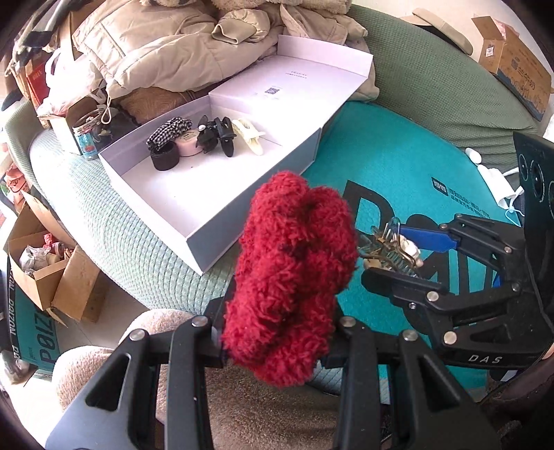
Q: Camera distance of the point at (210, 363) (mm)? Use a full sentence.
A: The point at (210, 363) appears at a camera distance of 66 millimetres.
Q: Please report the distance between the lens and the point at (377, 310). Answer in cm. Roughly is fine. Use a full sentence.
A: From the lens, the point at (377, 310) is about 17 centimetres away.
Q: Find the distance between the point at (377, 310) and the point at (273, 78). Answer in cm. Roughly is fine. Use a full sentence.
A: The real-world distance between the point at (377, 310) and the point at (273, 78) is approximately 39 centimetres.
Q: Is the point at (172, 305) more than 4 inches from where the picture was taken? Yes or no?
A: yes
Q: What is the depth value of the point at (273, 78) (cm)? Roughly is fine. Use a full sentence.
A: The estimated depth of the point at (273, 78) from the camera is 33 centimetres.
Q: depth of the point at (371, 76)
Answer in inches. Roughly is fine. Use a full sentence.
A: The camera is separated from the point at (371, 76) by 19 inches.
